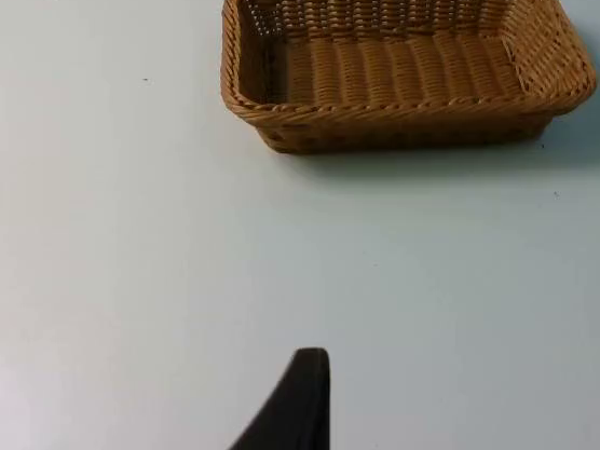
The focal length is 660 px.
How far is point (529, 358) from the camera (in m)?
0.439
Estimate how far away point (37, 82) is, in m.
0.614
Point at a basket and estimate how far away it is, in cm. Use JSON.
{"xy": [399, 110], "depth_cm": 49.5}
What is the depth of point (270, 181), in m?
0.539
